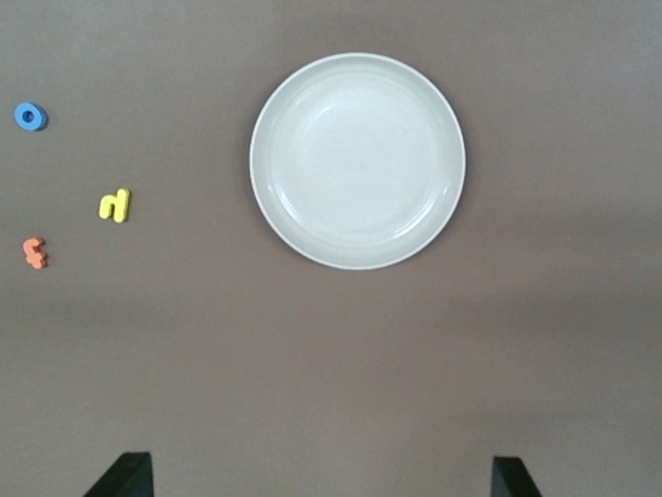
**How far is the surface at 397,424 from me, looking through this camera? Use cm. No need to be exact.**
63

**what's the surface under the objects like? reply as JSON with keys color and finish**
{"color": "brownish grey", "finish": "plain, smooth"}

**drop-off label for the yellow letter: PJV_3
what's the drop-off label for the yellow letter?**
The drop-off label for the yellow letter is PJV_3.

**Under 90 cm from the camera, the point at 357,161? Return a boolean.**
true

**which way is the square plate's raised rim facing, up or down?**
The plate is round, not square, and its rim faces up.

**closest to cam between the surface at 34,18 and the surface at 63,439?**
surface at 34,18

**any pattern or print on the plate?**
None, plain and glossy

